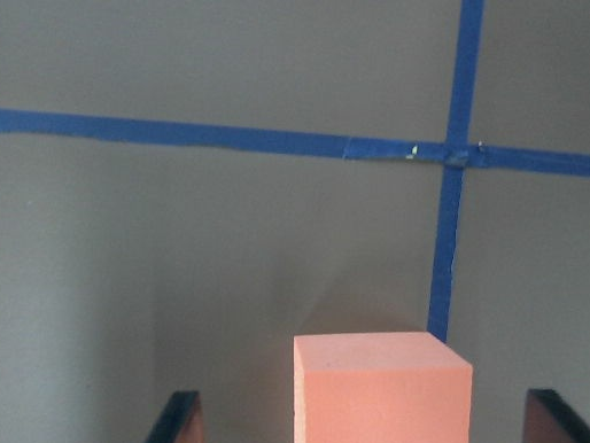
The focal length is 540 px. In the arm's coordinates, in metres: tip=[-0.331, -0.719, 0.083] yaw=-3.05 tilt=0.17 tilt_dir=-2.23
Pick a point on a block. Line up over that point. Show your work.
Block: pixel (383, 398)
Where the gripper would land: (350, 380)
Gap right in the picture ≈ 0.011 m
Gap up in the picture ≈ -0.007 m
Picture right, in the arm's axes = (cos(yaw), sin(yaw)) = (cos(-3.05), sin(-3.05)) = (-0.996, -0.091)
Picture up, in the arm's axes = (-sin(yaw), cos(yaw)) = (0.091, -0.996)
Move = gap right · picture right + gap up · picture up = 0.011 · (-0.996, -0.091) + (-0.007) · (0.091, -0.996) = (-0.012, 0.006) m
New position = tip + move = (-0.331, -0.719) + (-0.012, 0.006) = (-0.343, -0.713) m
Length of the move = √((-0.012)² + 0.006²) = 0.013 m
Already lined up (within 0.02 m)? 0.013 < 0.02, so yes
